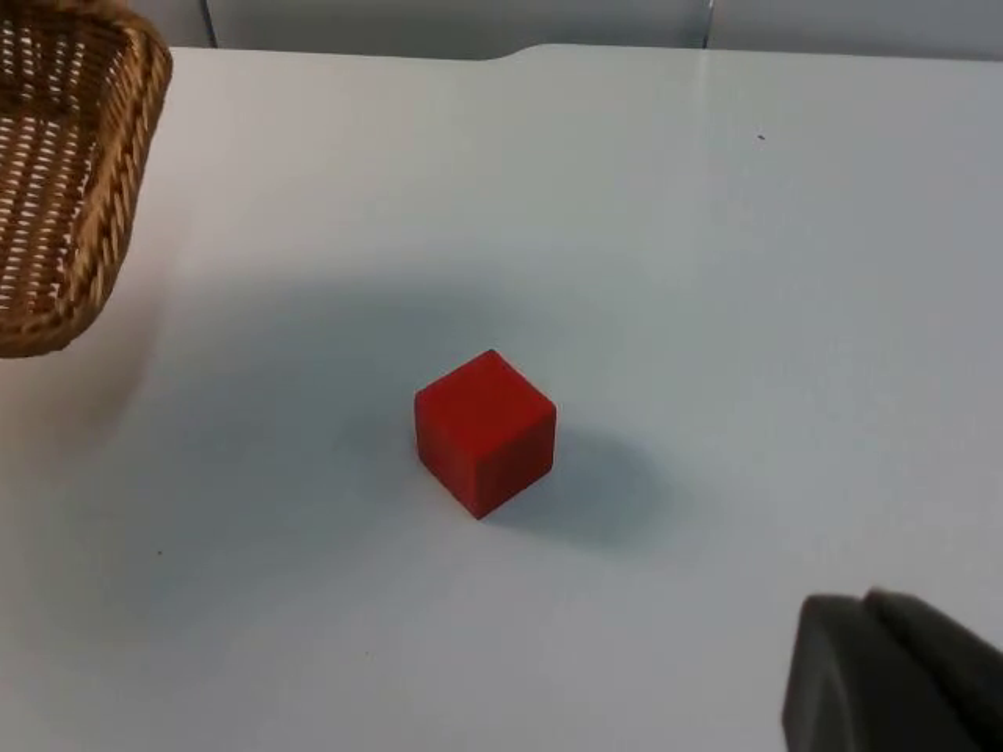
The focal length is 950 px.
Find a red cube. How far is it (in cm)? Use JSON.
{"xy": [485, 431], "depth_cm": 44.2}
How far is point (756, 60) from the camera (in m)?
0.754
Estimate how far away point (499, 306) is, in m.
0.570
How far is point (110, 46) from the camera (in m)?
0.445
